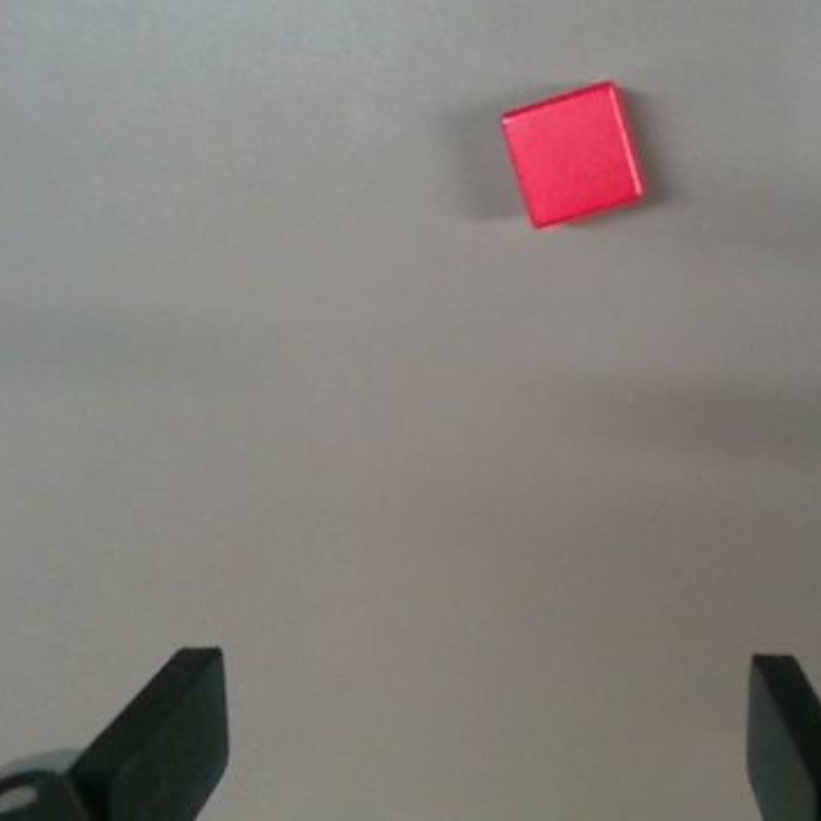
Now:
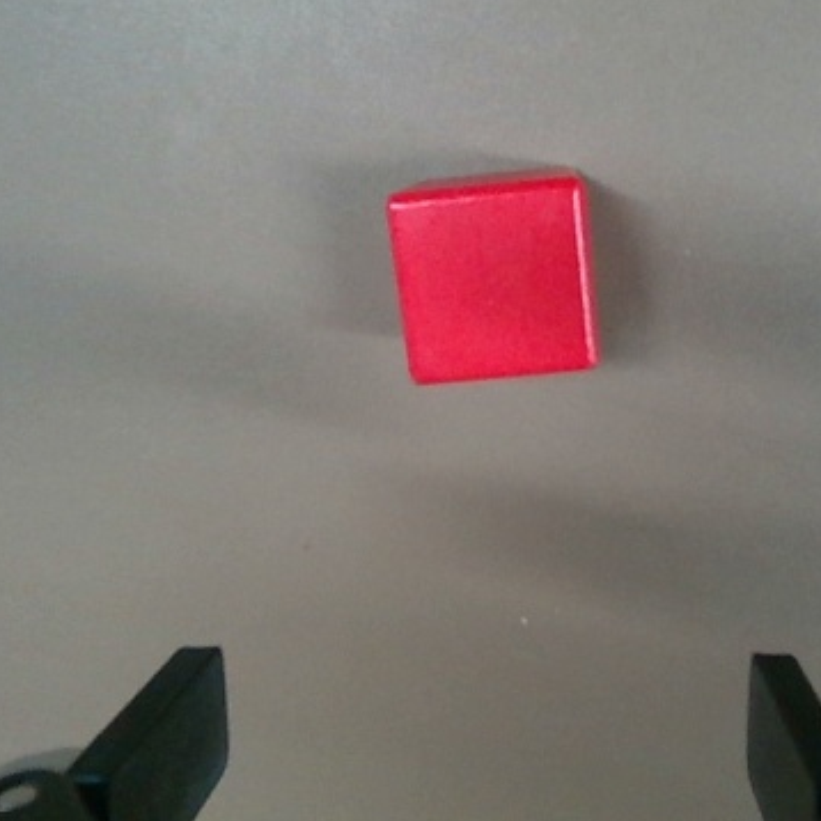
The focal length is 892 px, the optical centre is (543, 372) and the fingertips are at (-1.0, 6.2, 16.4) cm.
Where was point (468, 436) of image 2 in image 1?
[570, 271]
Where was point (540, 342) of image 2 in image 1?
[605, 187]
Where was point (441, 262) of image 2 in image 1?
[538, 149]
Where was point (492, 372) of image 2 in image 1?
[579, 211]
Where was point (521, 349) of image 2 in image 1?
[595, 193]
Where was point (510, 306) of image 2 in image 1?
[583, 168]
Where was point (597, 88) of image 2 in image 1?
[613, 27]
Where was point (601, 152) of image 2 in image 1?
[624, 68]
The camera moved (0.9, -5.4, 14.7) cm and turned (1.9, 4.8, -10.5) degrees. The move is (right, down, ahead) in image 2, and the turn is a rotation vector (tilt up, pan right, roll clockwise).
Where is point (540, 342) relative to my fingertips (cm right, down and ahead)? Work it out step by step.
Match in image 1: (605, 187)
Lens distortion: small
Corrected for the turn = (605, 187) rotated by (-1.9, -4.8, 10.5) degrees = (560, 226)
Parallax in y = 226 - 342 = -116 px
Pixels from centre = 226 - 372 = -146 px
Depth = (focal length * move down - pixels from centre * move ahead) / parallax = (892 * (-5.4) - (-146) * 14.7) / (-116) = (-4816.8 - (-2146.2)) / (-116) = -2670.6 / (-116) = 23.0 cm
Right of the camera = (x - centre x) * depth / focal length = (540 - 543) * 23.0 / 892 = -0.1 cm
Down from the camera = (y - centre y) * depth / focal length = (342 - 372) * 23.0 / 892 = -0.8 cm
From the fingertips = (right, down, depth) - fingertips = (-0.1, -0.8, 23.0) - (-1.0, 6.2, 16.4) = (0.9, -7.0, 6.6) cm
Would the fingertips close on that exact spot? no
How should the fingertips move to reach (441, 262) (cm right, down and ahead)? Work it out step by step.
Match in image 1: (538, 149)
Lens distortion: small
Corrected for the turn = (538, 149) rotated by (-1.9, -4.8, 10.5) degrees = (502, 176)
Parallax in y = 176 - 262 = -86 px
Pixels from centre = 176 - 372 = -196 px
Depth = (focal length * move down - pixels from centre * move ahead) / parallax = (892 * (-5.4) - (-196) * 14.7) / (-86) = (-4816.8 - (-2881.2)) / (-86) = -1935.6 / (-86) = 22.5 cm
Right of the camera = (x - centre x) * depth / focal length = (441 - 543) * 22.5 / 892 = -2.6 cm
Down from the camera = (y - centre y) * depth / focal length = (262 - 372) * 22.5 / 892 = -2.8 cm
From the fingertips = (right, down, depth) - fingertips = (-2.6, -2.8, 22.5) - (-1.0, 6.2, 16.4) = (-1.6, -9.0, 6.1) cm
Would the fingertips close on that exact spot? no
